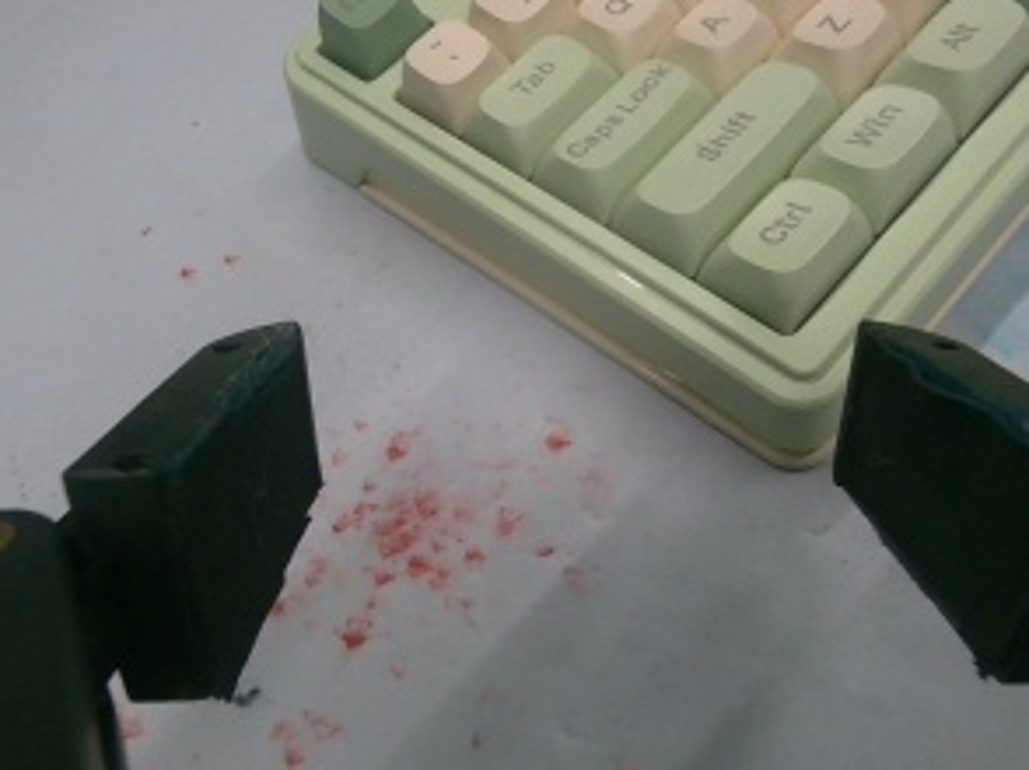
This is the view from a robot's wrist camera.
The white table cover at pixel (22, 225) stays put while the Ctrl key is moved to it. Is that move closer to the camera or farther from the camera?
farther
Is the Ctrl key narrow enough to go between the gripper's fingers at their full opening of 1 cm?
nope
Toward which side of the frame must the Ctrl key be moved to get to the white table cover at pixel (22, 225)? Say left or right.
left
